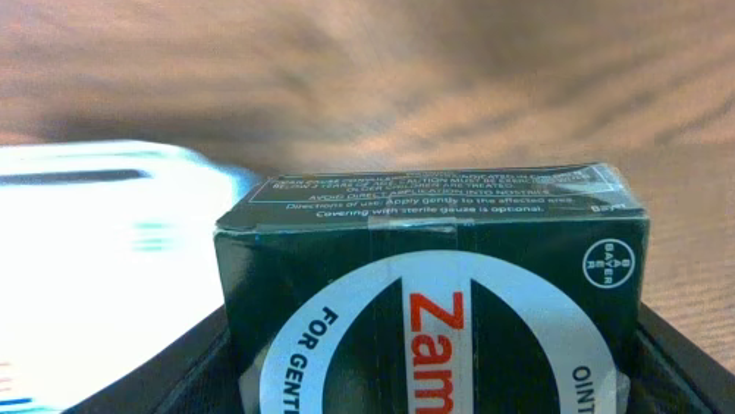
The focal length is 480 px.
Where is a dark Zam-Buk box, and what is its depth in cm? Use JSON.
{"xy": [432, 288], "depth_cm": 6.9}
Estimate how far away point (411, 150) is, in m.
0.25
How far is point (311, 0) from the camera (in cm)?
25.4
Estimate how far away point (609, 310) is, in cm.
7.1
